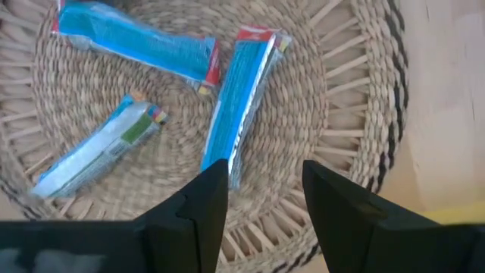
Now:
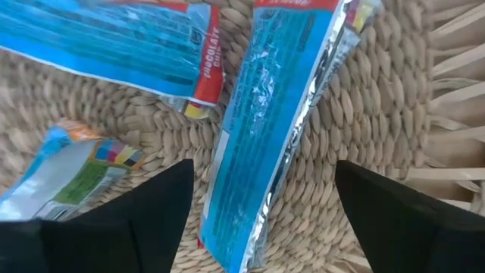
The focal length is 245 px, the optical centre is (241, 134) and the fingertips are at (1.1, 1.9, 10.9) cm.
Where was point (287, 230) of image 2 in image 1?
[254, 171]
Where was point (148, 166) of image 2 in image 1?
[172, 127]
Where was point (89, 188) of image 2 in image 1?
[140, 133]
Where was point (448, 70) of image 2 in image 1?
[333, 75]
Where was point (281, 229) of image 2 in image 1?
[251, 170]
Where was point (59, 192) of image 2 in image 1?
[125, 132]
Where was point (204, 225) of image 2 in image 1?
[204, 157]
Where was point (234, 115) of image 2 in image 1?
[223, 92]
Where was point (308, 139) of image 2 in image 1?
[265, 111]
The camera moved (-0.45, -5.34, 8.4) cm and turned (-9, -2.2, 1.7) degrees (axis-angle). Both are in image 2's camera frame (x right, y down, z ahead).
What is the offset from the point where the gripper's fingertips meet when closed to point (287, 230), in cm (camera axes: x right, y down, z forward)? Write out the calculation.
In image 1: (254, 171)
Lens distortion: small
Corrected for the turn = (254, 171) rotated by (9, 2.2, -1.7) degrees = (264, 132)
Shift in y = 132 - 230 = -98 px
Pixels from centre = 132 - 134 = -2 px
Depth = (focal length × move down - pixels from centre × move ahead) / shift = (245 × (-5.34) - (-2) × 8.4) / (-98) = (-1308.3 - (-16.8)) / (-98) = -1291.5 / (-98) = 13.2 cm
Right of the camera = (x - centre x) × depth / focal length = (287 - 241) × 13.2 / 245 = 2.5 cm
Down from the camera = (y - centre y) × depth / focal length = (230 - 134) × 13.2 / 245 = 5.2 cm
Offset = (right, down, depth) - fingertips = (2.5, 5.2, 13.2) - (1.1, 1.9, 10.9) = (1.4, 3.3, 2.3) cm
Between the fingers? no
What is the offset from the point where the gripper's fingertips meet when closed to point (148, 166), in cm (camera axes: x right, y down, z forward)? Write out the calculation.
In image 1: (172, 127)
Lens distortion: small
Corrected for the turn = (172, 127) rotated by (9, 2.2, -1.7) degrees = (180, 90)
Shift in y = 90 - 166 = -76 px
Pixels from centre = 90 - 134 = -44 px
Depth = (focal length × move down - pixels from centre × move ahead) / shift = (245 × (-5.34) - (-44) × 8.4) / (-76) = (-1308.3 - (-369.6)) / (-76) = -938.7 / (-76) = 12.4 cm
Right of the camera = (x - centre x) × depth / focal length = (148 - 241) × 12.4 / 245 = -4.7 cm
Down from the camera = (y - centre y) × depth / focal length = (166 - 134) × 12.4 / 245 = 1.6 cm
Offset = (right, down, depth) - fingertips = (-4.7, 1.6, 12.4) - (1.1, 1.9, 10.9) = (-5.8, -0.3, 1.5) cm
Between the fingers? no
